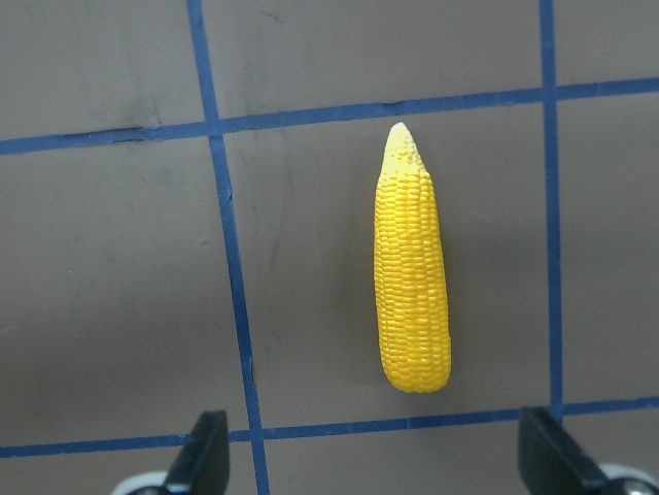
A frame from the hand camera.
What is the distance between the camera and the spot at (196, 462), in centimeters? approx. 11.5 centimeters
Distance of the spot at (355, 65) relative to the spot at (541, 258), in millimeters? approx. 193 millimeters
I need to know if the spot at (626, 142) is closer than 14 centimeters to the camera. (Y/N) N
